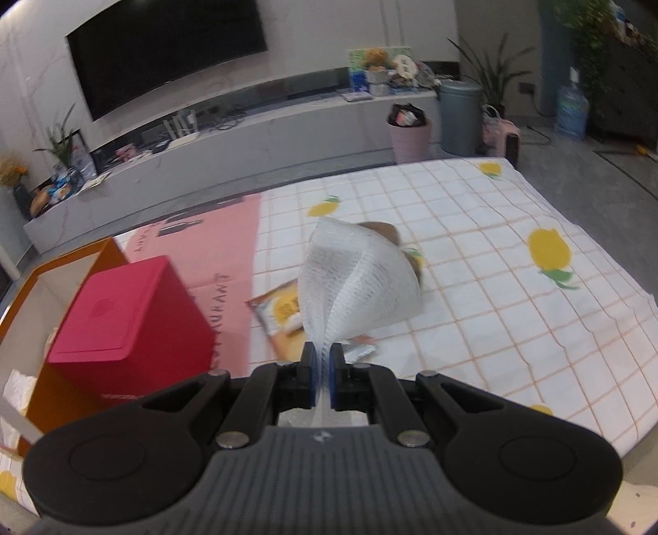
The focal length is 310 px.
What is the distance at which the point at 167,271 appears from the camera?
0.830 feet

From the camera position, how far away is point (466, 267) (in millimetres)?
346

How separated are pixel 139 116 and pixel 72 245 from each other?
100.1 cm

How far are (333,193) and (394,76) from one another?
1.432 meters

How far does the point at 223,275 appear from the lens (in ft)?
1.344

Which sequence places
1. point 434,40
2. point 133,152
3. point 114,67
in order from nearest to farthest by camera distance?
point 114,67, point 434,40, point 133,152

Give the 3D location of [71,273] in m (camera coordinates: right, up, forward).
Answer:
(-0.383, 0.006, 0.354)

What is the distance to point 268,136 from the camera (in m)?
1.515

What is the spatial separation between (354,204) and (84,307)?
40.2cm

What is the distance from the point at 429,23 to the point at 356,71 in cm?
59.3

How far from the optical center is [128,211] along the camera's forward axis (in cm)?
166.5

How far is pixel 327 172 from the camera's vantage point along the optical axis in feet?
4.979

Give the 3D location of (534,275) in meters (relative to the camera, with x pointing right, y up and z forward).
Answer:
(0.257, 0.002, 0.314)

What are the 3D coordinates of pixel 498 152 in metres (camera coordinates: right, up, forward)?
(0.868, 0.621, 1.274)

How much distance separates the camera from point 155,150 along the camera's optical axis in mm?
1533

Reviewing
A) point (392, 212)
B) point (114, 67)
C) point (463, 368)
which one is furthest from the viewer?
point (114, 67)

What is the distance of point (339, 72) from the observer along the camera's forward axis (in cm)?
153.4

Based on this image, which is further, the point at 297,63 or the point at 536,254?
the point at 297,63

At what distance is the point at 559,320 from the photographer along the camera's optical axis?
26.3cm

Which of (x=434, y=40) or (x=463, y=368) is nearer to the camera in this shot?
(x=463, y=368)

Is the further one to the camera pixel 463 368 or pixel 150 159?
pixel 150 159

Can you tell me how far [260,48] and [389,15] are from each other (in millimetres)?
776

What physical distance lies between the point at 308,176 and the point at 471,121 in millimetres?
909
